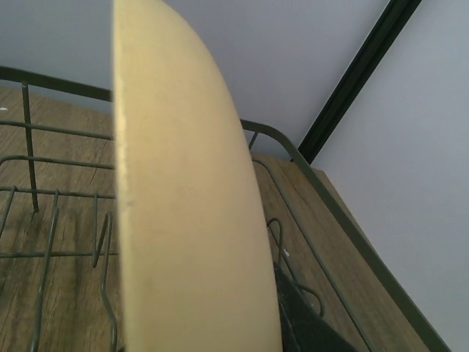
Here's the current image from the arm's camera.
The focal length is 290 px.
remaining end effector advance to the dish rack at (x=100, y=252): 11.7 cm
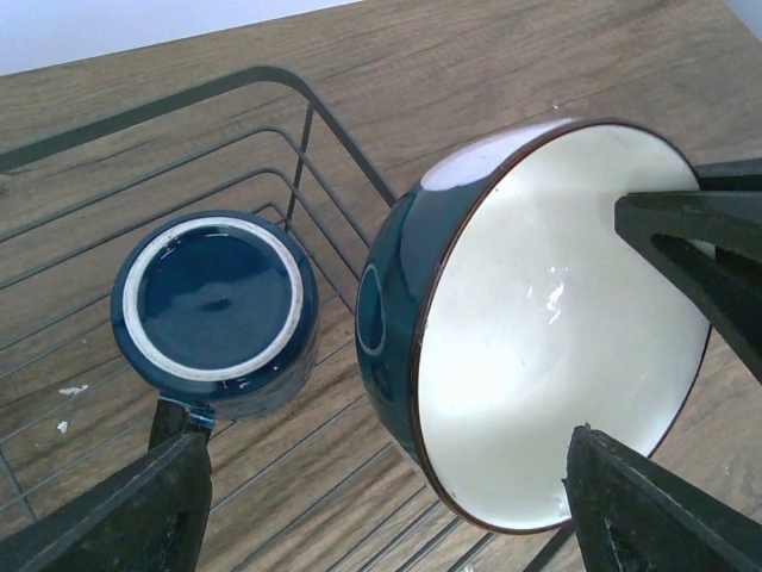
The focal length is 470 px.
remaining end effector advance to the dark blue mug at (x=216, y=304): 9.8 cm
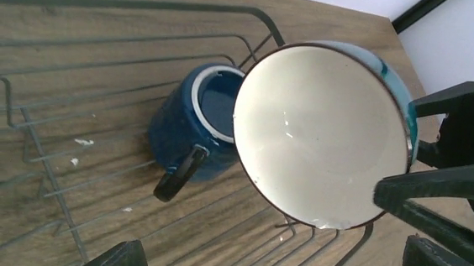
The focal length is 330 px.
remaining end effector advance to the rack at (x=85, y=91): 23.2 cm
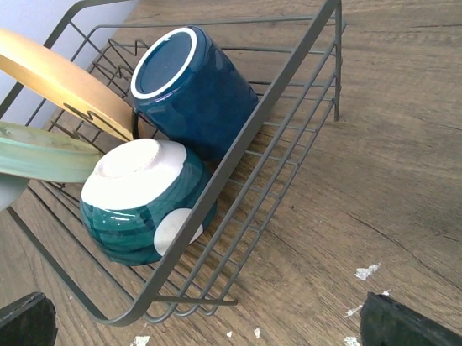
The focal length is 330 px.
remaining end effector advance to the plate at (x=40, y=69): 20.5 cm
